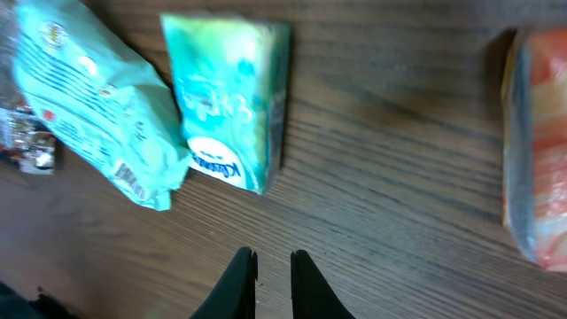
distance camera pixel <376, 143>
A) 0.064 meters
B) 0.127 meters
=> B
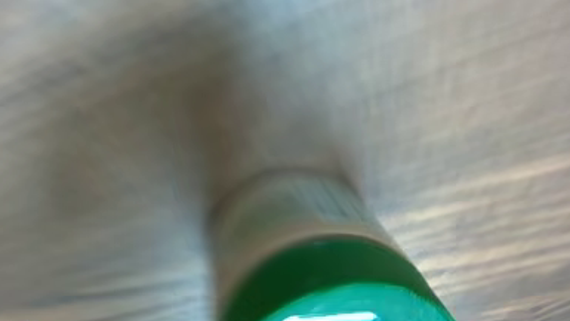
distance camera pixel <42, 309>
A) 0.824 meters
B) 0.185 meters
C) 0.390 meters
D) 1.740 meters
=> B
